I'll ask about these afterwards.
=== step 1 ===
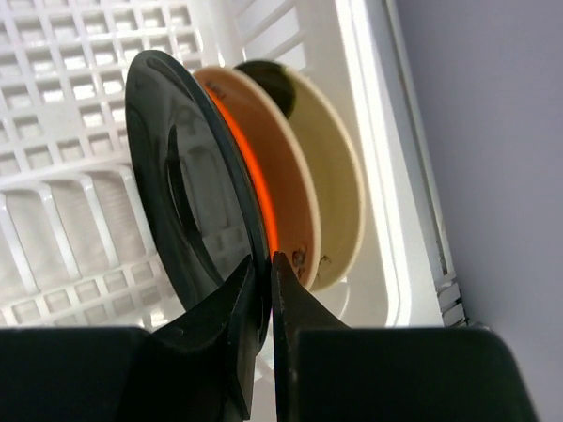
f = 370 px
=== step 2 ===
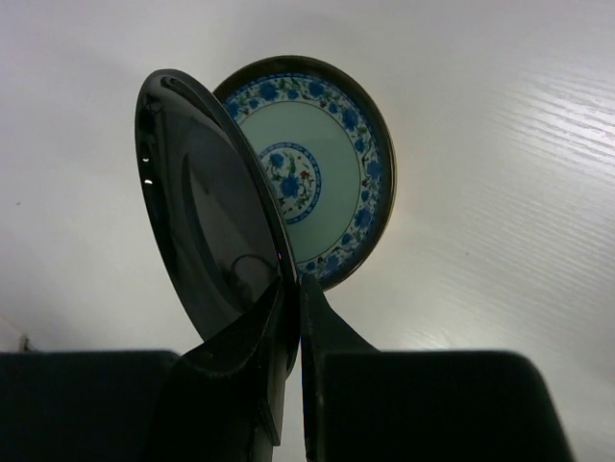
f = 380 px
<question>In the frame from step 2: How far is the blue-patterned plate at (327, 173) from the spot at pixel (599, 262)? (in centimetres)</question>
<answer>15.8</answer>
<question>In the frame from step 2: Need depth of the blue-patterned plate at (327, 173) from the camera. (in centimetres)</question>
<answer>23.5</answer>
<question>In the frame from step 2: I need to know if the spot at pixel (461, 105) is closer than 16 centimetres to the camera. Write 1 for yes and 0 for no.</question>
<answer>0</answer>
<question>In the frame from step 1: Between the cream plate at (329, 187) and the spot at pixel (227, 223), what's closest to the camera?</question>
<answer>spot at pixel (227, 223)</answer>
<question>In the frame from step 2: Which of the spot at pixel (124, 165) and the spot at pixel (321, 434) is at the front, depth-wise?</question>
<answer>spot at pixel (321, 434)</answer>
